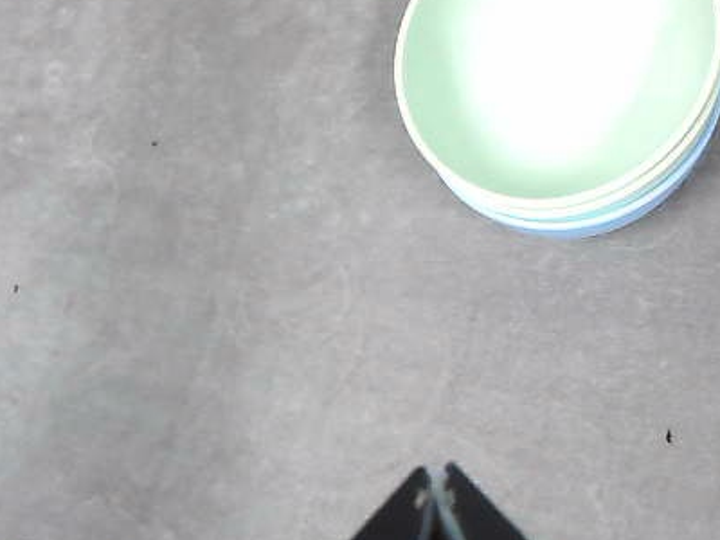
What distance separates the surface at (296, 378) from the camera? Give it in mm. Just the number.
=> 433
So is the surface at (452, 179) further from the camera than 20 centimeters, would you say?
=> yes
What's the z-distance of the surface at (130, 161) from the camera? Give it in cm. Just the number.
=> 52.5
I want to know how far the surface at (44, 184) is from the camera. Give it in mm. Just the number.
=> 545
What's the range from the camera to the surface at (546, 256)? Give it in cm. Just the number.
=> 40.4
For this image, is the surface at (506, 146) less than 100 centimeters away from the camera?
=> yes
